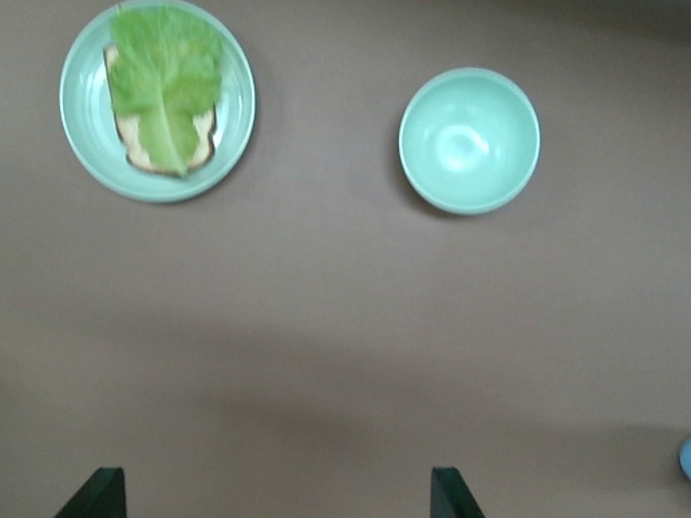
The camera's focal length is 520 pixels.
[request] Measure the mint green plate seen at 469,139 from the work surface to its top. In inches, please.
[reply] I'd say 1.8 inches.
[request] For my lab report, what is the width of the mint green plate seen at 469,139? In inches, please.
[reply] Looks like 5.3 inches.
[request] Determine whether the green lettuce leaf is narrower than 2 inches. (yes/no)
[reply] No
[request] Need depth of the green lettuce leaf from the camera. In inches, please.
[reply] Estimated at 20.2 inches.
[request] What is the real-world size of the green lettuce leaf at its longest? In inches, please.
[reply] I'd say 6.4 inches.
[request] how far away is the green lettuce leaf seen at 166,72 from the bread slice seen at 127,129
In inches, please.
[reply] It comes to 2.7 inches.
